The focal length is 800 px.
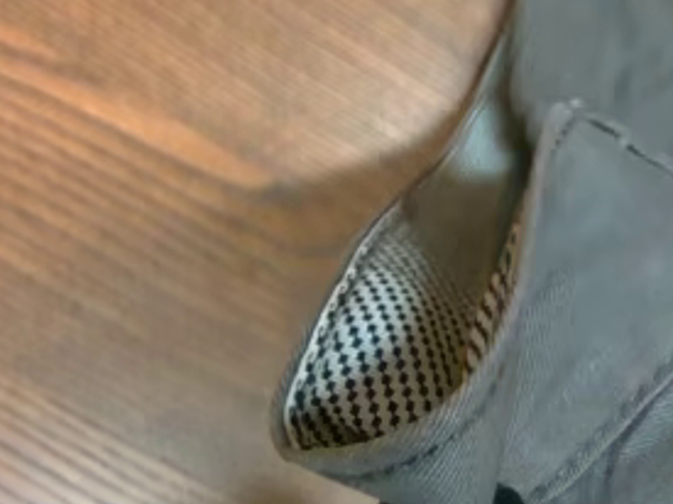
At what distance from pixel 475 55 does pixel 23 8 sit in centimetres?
18.0

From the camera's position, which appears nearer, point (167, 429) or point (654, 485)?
point (654, 485)

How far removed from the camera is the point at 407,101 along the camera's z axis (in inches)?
13.08

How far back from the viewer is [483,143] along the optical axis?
0.331 meters

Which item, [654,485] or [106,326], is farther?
[106,326]

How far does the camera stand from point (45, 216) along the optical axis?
0.331 metres

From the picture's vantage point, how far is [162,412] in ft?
1.098

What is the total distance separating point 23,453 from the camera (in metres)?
0.334

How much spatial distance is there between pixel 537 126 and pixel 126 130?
167 millimetres

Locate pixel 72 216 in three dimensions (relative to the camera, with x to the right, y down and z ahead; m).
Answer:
(-0.102, -0.014, 0.331)

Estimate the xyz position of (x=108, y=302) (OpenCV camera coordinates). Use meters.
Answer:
(-0.088, 0.020, 0.333)

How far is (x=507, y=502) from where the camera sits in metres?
0.084

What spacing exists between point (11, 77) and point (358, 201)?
0.468 ft

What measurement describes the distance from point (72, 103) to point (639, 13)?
0.240 m

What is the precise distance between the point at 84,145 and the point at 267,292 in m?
0.092

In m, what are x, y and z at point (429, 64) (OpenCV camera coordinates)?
(0.040, -0.079, 0.332)

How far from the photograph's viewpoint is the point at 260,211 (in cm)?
33.3

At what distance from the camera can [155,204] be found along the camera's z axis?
332mm

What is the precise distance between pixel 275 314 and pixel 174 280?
0.138ft

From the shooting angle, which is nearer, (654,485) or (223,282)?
(654,485)

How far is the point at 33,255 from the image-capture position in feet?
1.088
